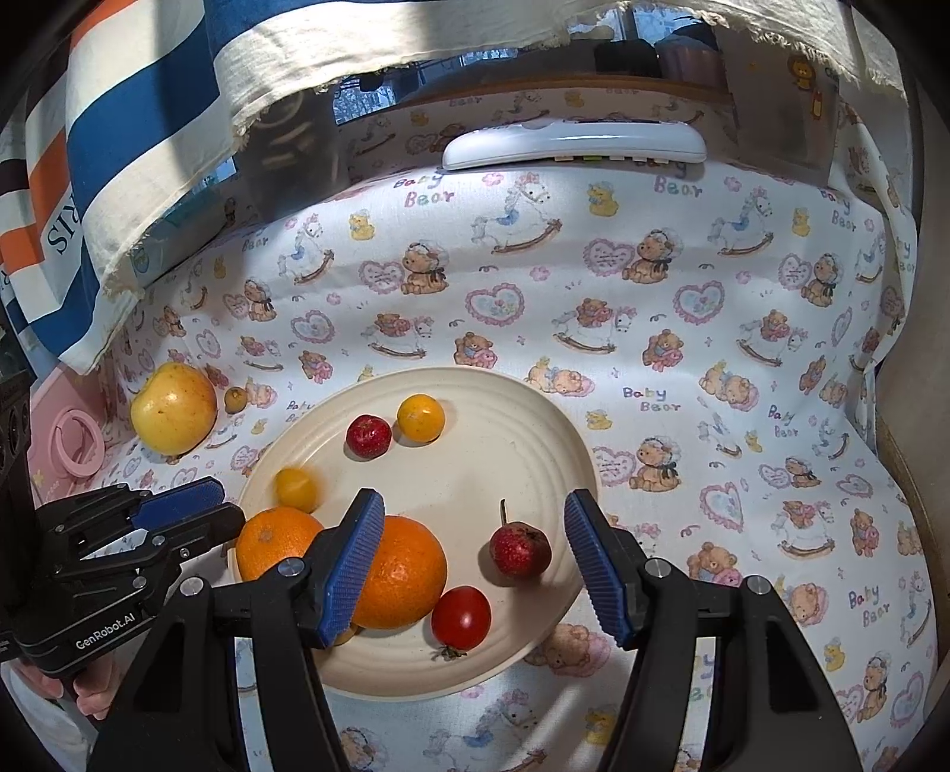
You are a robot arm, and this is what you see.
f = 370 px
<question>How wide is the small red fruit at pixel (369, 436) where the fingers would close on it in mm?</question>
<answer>28</answer>
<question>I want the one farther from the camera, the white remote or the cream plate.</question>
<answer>cream plate</answer>
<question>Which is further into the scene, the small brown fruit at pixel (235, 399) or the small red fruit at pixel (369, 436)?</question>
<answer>small brown fruit</answer>
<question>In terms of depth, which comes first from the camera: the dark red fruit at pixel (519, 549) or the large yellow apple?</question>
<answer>dark red fruit</answer>
